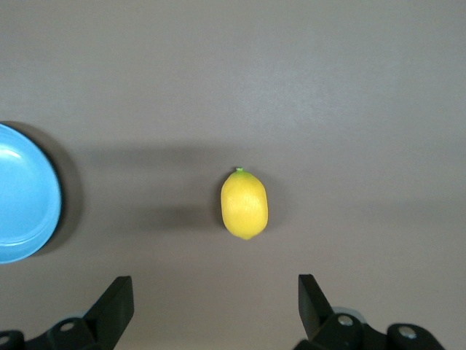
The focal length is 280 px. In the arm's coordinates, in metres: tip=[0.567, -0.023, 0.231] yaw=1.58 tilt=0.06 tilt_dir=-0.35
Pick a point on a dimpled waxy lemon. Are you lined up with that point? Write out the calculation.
Dimpled waxy lemon: at (245, 211)
Where the gripper would land: (227, 199)
Error right in the image: about 0.021 m
Error up in the image: about -0.012 m
Image right, in the arm's axes = (cos(yaw), sin(yaw)) = (cos(1.58), sin(1.58)) = (-0.009, 1.000)
Image up, in the arm's axes = (-sin(yaw), cos(yaw)) = (-1.000, -0.009)
Move = error right * image right + error up * image up = 0.021 * (-0.009, 1.000) + (-0.012) * (-1.000, -0.009) = (0.012, 0.021) m
New position = tip + move = (0.567, -0.023) + (0.012, 0.021) = (0.579, -0.002) m
Distance to move = sqrt(0.012^2 + 0.021^2) = 0.024 m
Lined up (within 0.02 m)? 0.024 >= 0.02, so no
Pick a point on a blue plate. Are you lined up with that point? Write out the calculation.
Blue plate: at (30, 185)
Where the gripper would land: (227, 199)
Error right in the image: about -0.276 m
Error up in the image: about 0.012 m
Image right, in the arm's axes = (cos(yaw), sin(yaw)) = (cos(1.58), sin(1.58)) = (-0.009, 1.000)
Image up, in the arm's axes = (-sin(yaw), cos(yaw)) = (-1.000, -0.009)
Move = error right * image right + error up * image up = -0.276 * (-0.009, 1.000) + 0.012 * (-1.000, -0.009) = (-0.010, -0.276) m
New position = tip + move = (0.567, -0.023) + (-0.010, -0.276) = (0.557, -0.299) m
Distance to move = sqrt((-0.010)^2 + (-0.276)^2) = 0.276 m
Lined up (within 0.02 m)? 0.276 >= 0.02, so no
